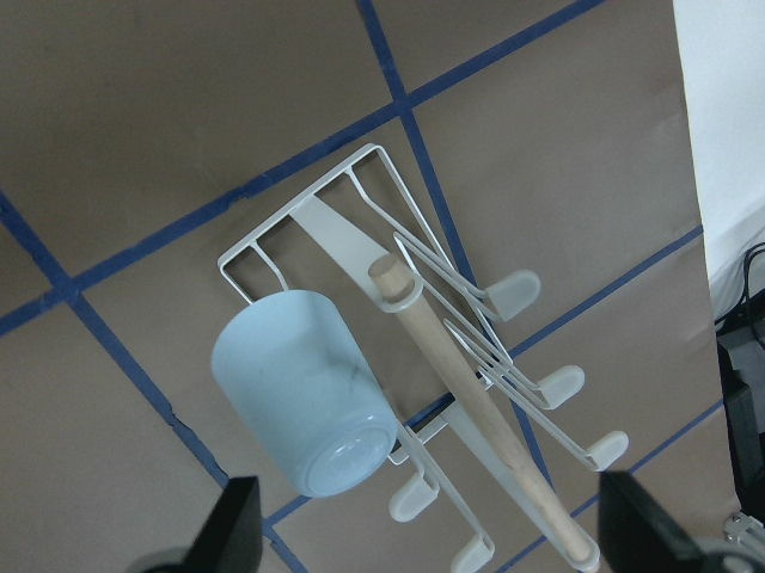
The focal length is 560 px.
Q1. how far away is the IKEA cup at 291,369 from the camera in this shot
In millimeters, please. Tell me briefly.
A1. The distance from the camera to the IKEA cup at 291,369 is 231 millimeters.

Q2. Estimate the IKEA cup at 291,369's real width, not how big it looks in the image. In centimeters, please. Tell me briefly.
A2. The real width of the IKEA cup at 291,369 is roughly 5.7 centimeters.

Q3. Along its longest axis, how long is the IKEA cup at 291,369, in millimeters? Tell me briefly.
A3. The length of the IKEA cup at 291,369 is about 90 millimeters.

